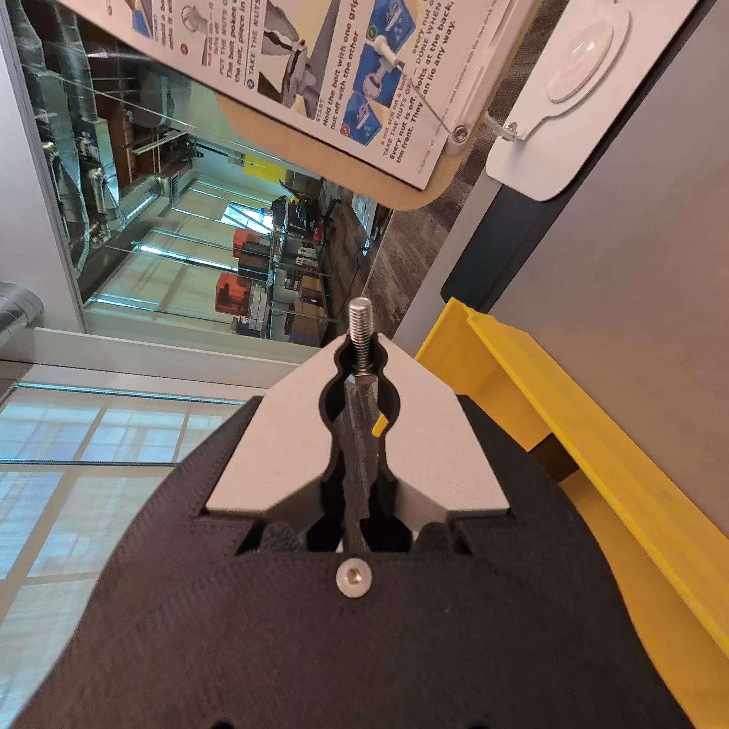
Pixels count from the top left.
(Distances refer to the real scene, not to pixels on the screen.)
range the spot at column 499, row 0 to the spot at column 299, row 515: 34 cm
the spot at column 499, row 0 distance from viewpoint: 21 cm
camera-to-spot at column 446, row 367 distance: 35 cm
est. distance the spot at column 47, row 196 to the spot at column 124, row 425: 181 cm
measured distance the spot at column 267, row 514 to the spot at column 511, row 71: 209 cm
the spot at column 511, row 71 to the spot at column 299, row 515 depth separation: 137 cm
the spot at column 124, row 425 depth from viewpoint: 273 cm
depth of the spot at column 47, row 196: 209 cm
